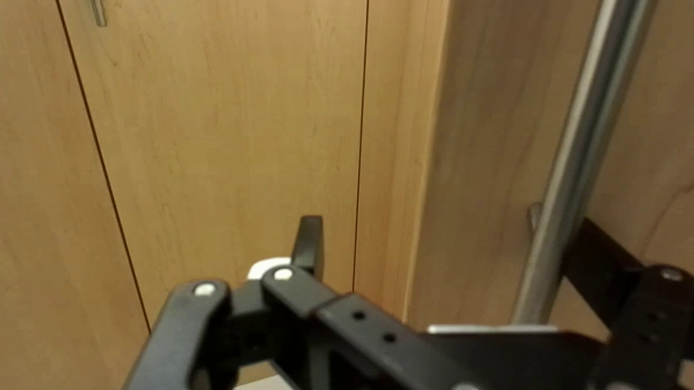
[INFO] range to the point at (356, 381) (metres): 0.10
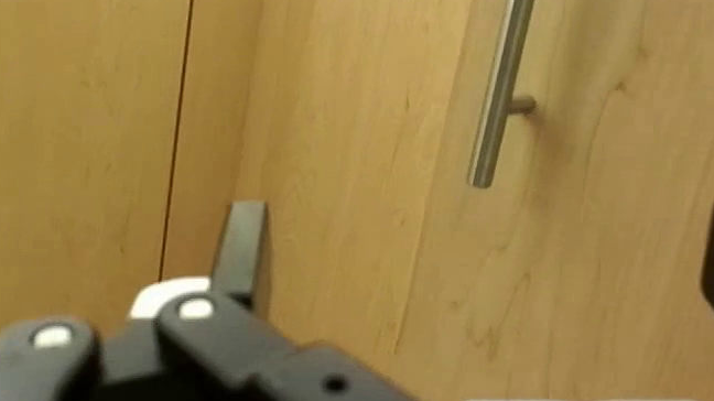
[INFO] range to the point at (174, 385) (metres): 0.11
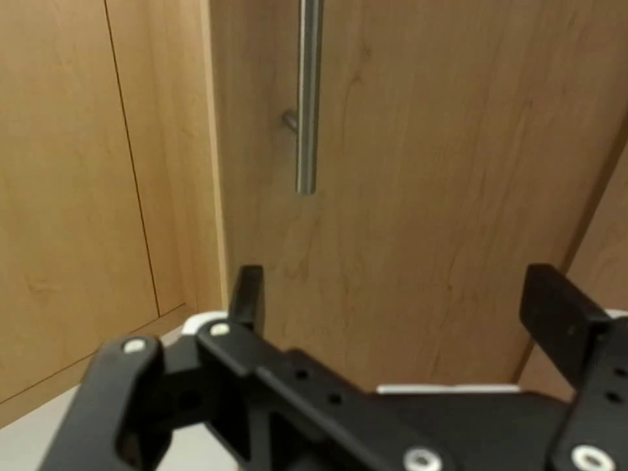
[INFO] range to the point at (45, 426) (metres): 1.00
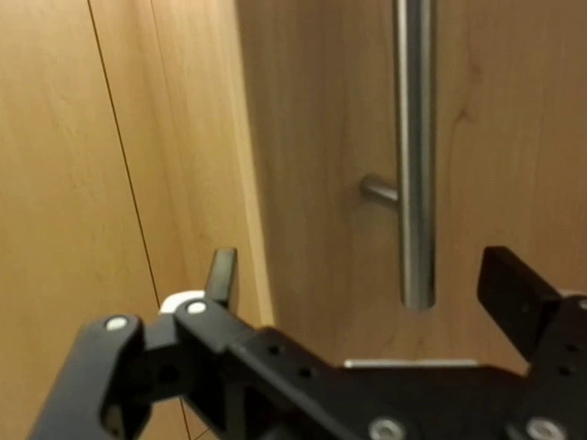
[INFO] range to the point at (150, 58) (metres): 0.75
